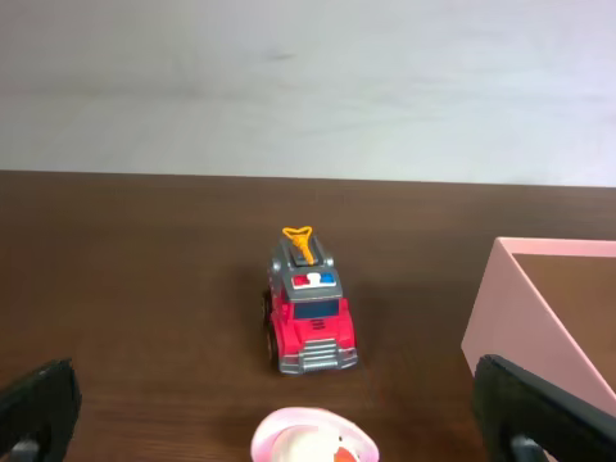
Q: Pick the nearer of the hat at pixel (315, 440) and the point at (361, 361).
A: the hat at pixel (315, 440)
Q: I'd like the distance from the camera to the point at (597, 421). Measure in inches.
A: 2.6 inches
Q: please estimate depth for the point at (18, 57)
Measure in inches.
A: 21.5 inches
